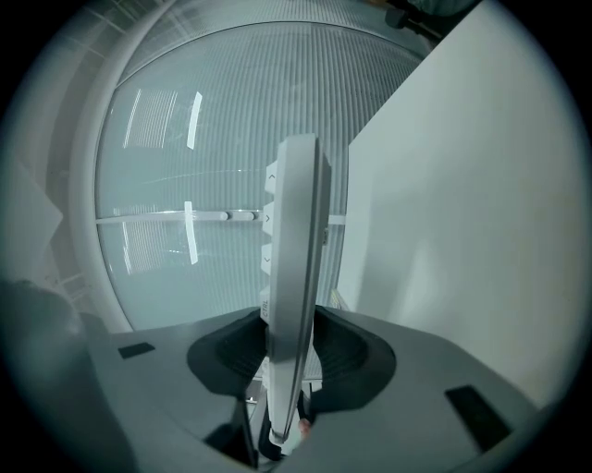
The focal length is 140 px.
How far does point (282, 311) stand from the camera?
0.239ft

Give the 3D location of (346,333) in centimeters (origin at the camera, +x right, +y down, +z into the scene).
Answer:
(2.7, 5.3, 6.4)

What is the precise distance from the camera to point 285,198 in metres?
0.067

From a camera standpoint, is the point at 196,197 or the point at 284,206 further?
the point at 196,197

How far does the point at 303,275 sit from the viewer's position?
7.0 cm

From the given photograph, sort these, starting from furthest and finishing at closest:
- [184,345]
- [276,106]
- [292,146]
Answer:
[276,106] > [292,146] > [184,345]

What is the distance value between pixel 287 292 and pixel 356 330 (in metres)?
0.041

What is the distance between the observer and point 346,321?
0.071 m

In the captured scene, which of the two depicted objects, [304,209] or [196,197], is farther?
[196,197]

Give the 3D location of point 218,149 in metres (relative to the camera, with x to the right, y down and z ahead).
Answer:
(-0.261, -0.287, 0.390)

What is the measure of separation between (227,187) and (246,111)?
27.0cm

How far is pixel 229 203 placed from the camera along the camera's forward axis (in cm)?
41.9

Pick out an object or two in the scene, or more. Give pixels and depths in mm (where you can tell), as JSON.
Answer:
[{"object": "keyboard", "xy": [294, 260], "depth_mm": 69}, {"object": "desk", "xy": [462, 232]}]

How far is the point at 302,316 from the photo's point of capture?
0.072 metres

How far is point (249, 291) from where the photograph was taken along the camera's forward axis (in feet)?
1.586

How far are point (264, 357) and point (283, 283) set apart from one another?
0.076 metres

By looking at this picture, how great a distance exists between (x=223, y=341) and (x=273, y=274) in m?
0.041

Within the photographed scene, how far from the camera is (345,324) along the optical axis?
0.221 feet
